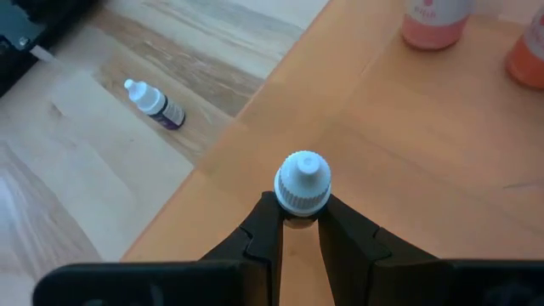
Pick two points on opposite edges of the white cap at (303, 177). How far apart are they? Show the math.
Actual size: about 2.2 cm
Endpoints: (303, 151), (303, 216)
Size in the image = 216 - 151 = 65 px
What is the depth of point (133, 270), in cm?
3.5
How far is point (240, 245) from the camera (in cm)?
6.5
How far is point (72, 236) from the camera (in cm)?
20.0
